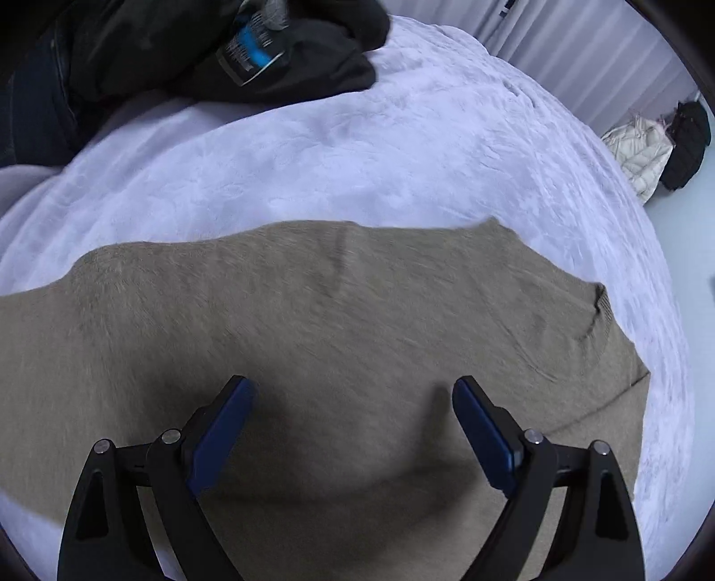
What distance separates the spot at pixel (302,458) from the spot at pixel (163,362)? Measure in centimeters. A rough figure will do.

8 centimeters

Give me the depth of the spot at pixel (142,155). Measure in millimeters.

148 millimeters

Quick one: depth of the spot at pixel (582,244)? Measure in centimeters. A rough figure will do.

22 centimeters

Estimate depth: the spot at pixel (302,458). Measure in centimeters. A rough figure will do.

11 centimeters

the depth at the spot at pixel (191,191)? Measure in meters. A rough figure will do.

0.15 meters

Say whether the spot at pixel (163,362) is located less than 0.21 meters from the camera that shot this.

Yes

